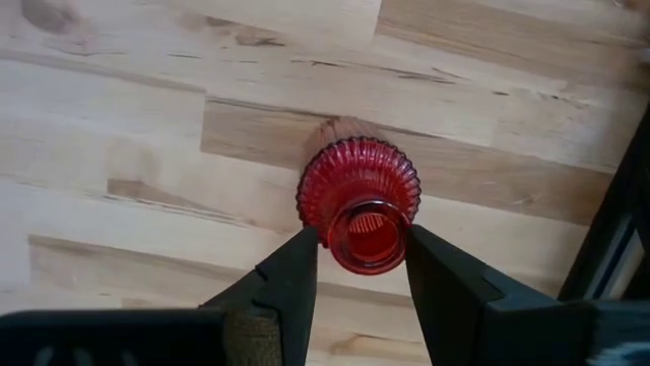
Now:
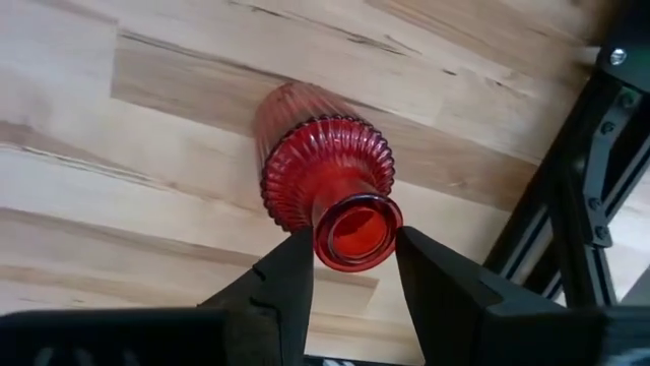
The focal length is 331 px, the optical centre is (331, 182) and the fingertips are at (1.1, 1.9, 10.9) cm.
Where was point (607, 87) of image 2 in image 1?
out of view
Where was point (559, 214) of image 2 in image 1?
[644, 223]
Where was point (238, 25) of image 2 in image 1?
[300, 79]
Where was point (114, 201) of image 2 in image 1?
[205, 239]
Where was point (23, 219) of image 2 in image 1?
[138, 258]
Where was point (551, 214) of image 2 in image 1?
[637, 224]
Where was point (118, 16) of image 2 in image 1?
[204, 86]
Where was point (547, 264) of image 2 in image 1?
[643, 281]
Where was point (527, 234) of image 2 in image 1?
[612, 248]
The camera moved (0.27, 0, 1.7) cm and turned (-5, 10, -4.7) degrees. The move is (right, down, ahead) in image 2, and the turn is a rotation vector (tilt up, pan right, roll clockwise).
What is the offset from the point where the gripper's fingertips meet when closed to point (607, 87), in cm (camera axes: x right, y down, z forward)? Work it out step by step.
In image 1: out of view, so can't triangulate
Depth by eye: about 22.5 cm
Right of the camera: about 19.0 cm
Down from the camera: about -6.5 cm
Offset = (right, down, depth) - fingertips = (19.0, -6.5, 22.5) - (1.1, 1.9, 10.9) = (17.9, -8.4, 11.6) cm
If I closed now, would that point be between the fingertips? no
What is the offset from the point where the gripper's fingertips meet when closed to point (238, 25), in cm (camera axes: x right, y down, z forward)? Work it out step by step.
In image 1: (300, 79)
Lens distortion: small
Without the rotation = (300, 79) rotated by (5, -10, 4.7) degrees = (249, 38)
Disparity in y = 38 - 25 = 13 px
Pixels from centre = 38 - 182 = -144 px
Depth = (focal length * move down - pixels from centre * move ahead) / disparity = (331 * 0 - (-144) * 1.7) / 13 = (0 - (-244.8)) / 13 = 244.8 / 13 = 18.8 cm
Right of the camera = (x - centre x) * depth / focal length = (238 - 331) * 18.8 / 331 = -5.3 cm
Down from the camera = (y - centre y) * depth / focal length = (25 - 182) * 18.8 / 331 = -8.9 cm
Offset = (right, down, depth) - fingertips = (-5.3, -8.9, 18.8) - (1.1, 1.9, 10.9) = (-6.4, -10.8, 7.9) cm
If I closed now, would that point be between the fingertips? no
